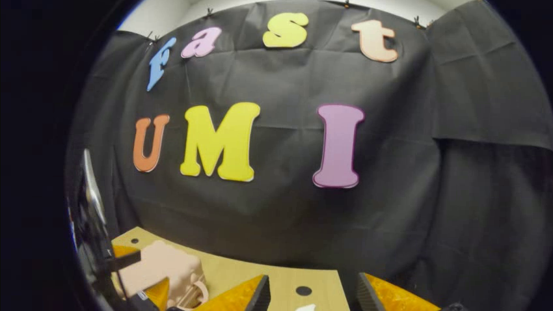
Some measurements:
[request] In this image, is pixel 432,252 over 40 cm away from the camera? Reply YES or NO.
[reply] YES.
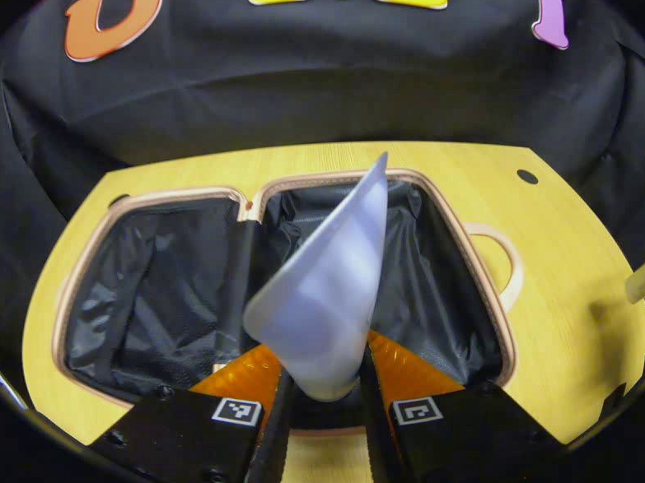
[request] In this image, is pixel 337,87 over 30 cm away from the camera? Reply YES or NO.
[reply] YES.
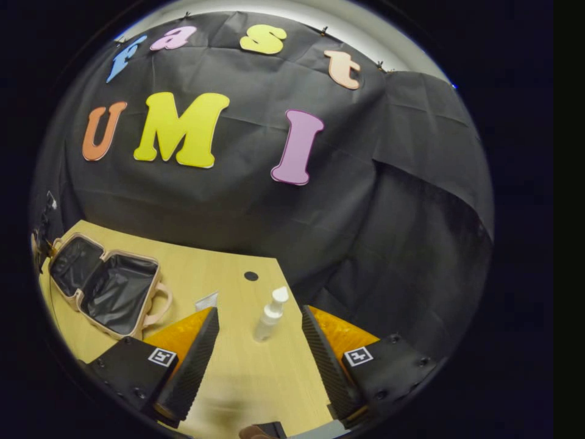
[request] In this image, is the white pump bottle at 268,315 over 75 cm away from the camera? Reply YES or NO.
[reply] NO.
